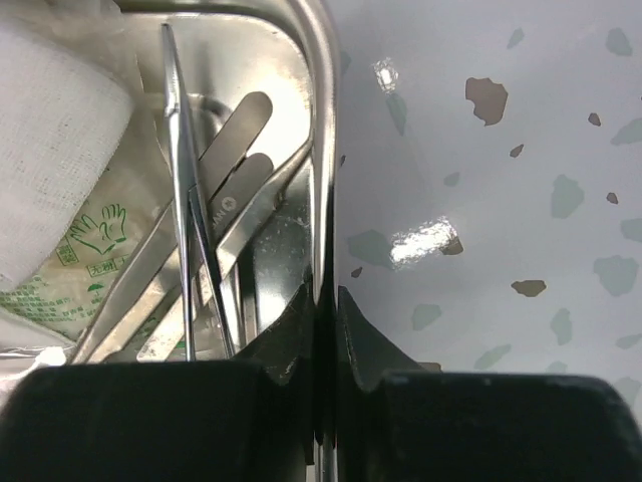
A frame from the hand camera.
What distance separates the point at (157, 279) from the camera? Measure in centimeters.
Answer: 14.2 cm.
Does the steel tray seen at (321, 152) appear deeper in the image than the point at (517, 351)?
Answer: No.
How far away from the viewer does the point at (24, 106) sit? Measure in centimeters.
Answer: 10.5 cm.
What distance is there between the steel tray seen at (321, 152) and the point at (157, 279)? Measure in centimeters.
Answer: 7.4 cm.
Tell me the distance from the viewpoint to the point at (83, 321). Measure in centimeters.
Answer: 14.7 cm.
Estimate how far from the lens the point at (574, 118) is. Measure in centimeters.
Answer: 13.1 cm.
